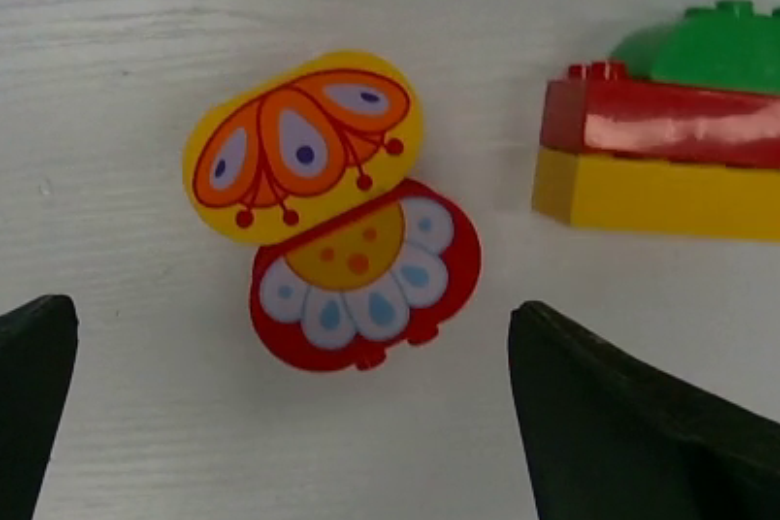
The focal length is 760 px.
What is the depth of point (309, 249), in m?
0.196
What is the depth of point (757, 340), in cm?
24.0
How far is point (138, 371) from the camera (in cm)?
23.2
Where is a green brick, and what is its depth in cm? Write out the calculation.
Location: (724, 45)
Opposite edges: (717, 88), (726, 1)
Apparent span = √((726 - 717)² + (88 - 1)²) = 87 px
True span ≈ 2.3 cm
Distance from the camera = focal length × true span / apparent span = 760 × 2.3 / 87 = 20.1 cm
